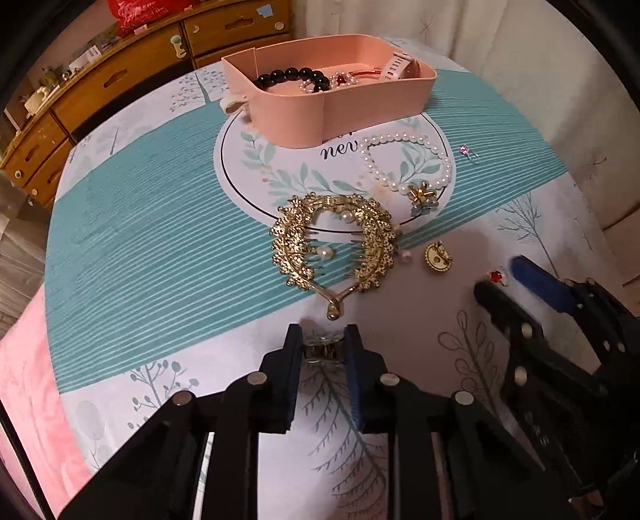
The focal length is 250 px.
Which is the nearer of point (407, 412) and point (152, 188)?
point (407, 412)

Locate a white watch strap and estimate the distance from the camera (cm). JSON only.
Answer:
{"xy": [396, 66], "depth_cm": 14.4}

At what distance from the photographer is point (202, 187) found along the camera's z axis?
0.160 meters

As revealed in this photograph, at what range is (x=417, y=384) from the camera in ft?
0.397

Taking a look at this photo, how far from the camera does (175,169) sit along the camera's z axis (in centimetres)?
16.7

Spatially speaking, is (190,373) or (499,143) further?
(499,143)

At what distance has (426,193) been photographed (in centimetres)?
15.0

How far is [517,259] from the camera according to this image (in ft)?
0.454

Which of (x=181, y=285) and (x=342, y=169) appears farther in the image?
(x=342, y=169)

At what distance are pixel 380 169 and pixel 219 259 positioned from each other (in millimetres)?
128

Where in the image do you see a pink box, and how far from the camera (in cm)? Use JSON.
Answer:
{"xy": [331, 107], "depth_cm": 14.4}

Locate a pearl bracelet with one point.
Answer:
(404, 164)

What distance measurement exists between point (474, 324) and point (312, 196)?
13.0cm

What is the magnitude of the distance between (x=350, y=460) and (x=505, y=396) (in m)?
0.089

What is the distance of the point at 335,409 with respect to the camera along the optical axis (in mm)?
117

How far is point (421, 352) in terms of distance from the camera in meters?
0.127

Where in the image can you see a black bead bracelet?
[296,77]

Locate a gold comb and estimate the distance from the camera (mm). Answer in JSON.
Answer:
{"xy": [334, 244], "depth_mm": 146}

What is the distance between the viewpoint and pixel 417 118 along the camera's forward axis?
0.192 metres

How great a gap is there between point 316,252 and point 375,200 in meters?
0.056

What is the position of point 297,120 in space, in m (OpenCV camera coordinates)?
(-0.014, -0.103, 0.146)

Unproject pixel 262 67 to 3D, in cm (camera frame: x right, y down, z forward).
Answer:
(-5.9, -21.2, 18.6)

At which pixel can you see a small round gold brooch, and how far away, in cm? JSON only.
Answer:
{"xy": [438, 258], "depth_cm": 14.1}
